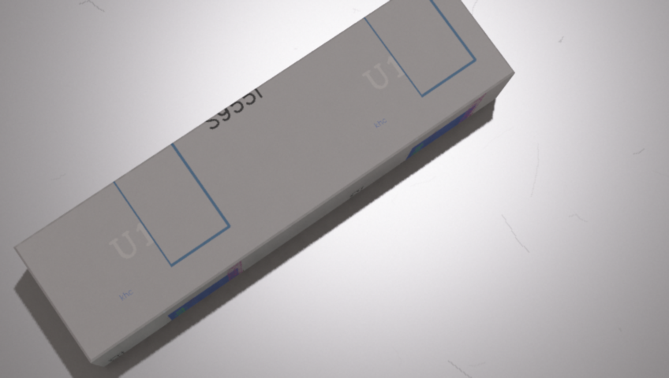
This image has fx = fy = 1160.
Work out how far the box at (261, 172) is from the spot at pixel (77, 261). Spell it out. seventy-two millimetres
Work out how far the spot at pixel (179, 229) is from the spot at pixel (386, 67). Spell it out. ninety-six millimetres
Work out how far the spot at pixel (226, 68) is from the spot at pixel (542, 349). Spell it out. one hundred sixty-six millimetres
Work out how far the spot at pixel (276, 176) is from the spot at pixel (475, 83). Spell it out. eighty-one millimetres
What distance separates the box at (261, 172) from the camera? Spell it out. four hundred sixteen millimetres
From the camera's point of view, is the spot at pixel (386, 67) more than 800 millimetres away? no
